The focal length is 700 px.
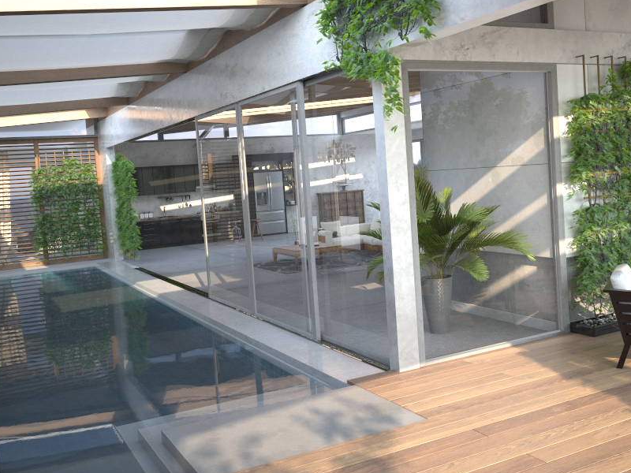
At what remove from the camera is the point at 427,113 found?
6.06 metres

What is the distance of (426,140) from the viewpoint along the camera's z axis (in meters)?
6.06

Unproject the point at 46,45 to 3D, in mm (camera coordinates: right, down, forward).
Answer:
(-3160, -2248, 8269)

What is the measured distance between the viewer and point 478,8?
15.1 ft

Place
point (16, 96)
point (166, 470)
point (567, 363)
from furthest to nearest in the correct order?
point (16, 96) → point (567, 363) → point (166, 470)

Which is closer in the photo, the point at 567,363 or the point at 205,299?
the point at 567,363

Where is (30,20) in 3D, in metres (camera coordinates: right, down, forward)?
(-2.68, -2.03, 6.61)

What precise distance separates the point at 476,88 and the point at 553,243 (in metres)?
1.74

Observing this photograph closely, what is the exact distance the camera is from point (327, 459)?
429 cm

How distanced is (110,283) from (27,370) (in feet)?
20.7

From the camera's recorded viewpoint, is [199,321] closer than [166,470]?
No

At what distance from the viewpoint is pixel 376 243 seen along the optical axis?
629cm

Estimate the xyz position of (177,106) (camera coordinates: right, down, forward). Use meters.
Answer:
(-2.19, -2.08, 11.17)

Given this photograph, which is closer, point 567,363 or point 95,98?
point 567,363

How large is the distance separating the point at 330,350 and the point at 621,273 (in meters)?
2.86

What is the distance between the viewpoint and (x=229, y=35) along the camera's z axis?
8876 mm

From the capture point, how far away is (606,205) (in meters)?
6.75

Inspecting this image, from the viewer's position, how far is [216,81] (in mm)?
9413

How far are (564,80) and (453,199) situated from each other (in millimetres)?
1770

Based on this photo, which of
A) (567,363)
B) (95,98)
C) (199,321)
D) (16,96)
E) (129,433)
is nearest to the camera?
(129,433)

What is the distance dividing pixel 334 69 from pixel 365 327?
7.91 ft

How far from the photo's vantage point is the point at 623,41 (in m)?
7.03

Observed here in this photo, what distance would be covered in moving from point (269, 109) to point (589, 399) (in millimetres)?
4678
